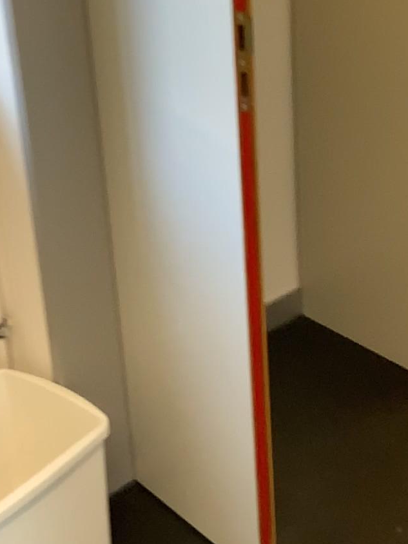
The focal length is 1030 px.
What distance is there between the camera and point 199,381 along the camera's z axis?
191cm

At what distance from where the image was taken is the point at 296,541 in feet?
6.79

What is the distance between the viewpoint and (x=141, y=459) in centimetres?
221

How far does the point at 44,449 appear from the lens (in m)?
2.06

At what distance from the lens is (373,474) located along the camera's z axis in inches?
87.5

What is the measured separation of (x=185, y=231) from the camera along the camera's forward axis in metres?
1.77

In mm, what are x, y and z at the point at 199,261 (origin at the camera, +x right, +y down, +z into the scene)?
(-8, -19, 1770)

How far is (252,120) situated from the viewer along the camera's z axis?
8.23 ft

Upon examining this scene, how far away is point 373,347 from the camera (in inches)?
102

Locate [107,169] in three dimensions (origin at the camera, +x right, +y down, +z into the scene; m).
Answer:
(-0.18, -0.19, 1.88)

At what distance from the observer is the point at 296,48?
8.02ft

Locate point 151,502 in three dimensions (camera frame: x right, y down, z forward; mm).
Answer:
(-109, 470, 2192)
